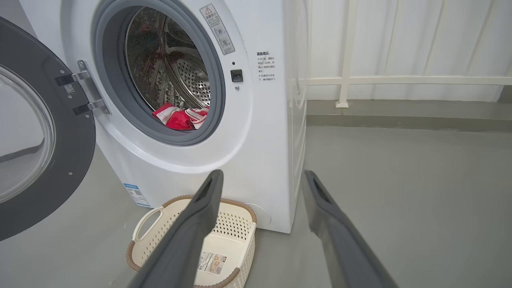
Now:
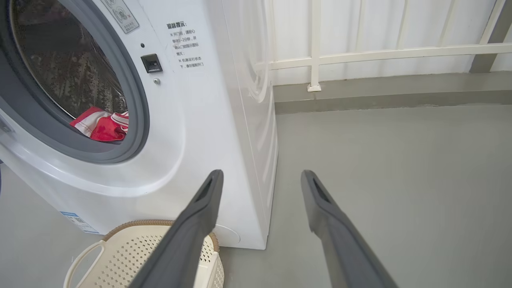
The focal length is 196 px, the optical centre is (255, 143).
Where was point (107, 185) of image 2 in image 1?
[172, 163]
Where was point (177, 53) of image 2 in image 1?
[259, 71]
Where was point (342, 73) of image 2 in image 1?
[370, 93]
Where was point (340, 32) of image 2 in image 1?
[370, 56]
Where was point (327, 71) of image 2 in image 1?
[355, 90]
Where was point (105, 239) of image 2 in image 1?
[164, 206]
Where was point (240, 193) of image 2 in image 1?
[280, 177]
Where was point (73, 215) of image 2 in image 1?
[134, 187]
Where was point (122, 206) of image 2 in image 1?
[180, 181]
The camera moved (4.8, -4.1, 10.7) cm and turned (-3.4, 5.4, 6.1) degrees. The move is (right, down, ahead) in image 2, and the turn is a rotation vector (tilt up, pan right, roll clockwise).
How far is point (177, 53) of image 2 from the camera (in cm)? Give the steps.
Same point in image 1: (259, 71)
Lens distortion: small
Corrected for the turn = (259, 71) rotated by (3.4, -5.4, -6.1) degrees = (232, 58)
Disparity in x = 232 - 177 = 55 px
Pixels from centre = 232 - 255 = -23 px
Depth = (focal length * move right - pixels from centre * move ahead) / disparity = (196 * 4.8 - (-23) * 10.7) / 55 = (940.8 - (-246.1)) / 55 = 1186.9 / 55 = 21.6 cm
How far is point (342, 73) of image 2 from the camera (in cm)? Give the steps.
Same point in image 1: (370, 93)
Lens distortion: small
Corrected for the turn = (370, 93) rotated by (3.4, -5.4, -6.1) degrees = (342, 72)
Disparity in y = 72 - 73 = -1 px, too small to triangulate
Estimated depth: about 113.9 cm
